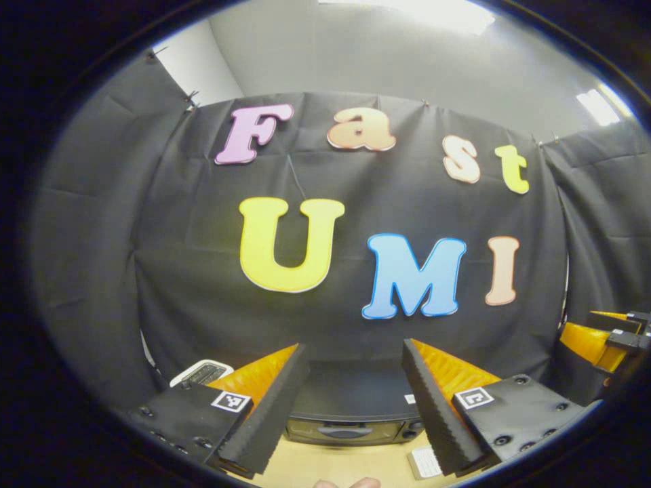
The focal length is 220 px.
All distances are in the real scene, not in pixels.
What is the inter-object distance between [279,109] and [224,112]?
0.877 feet

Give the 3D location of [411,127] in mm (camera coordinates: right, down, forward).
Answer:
(309, -507, 667)

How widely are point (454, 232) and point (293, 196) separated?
1.863 ft

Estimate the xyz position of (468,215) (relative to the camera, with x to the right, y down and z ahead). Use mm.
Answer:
(515, -122, 658)

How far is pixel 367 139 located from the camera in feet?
2.244

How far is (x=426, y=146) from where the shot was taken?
0.650 meters

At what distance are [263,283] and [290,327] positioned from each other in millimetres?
192

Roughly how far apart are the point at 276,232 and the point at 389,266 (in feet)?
1.261

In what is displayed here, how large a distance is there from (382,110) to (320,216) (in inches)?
21.38

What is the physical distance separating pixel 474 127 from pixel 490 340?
1.073 m

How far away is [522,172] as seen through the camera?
63.5 cm

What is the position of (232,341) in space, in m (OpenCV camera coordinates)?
(-0.368, 0.413, 0.699)

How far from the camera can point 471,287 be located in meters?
0.651

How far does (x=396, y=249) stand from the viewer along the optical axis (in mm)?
664

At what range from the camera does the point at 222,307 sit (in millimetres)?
694

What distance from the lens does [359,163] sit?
675 millimetres

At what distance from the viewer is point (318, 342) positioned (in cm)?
68.4

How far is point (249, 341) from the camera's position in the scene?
2.283ft
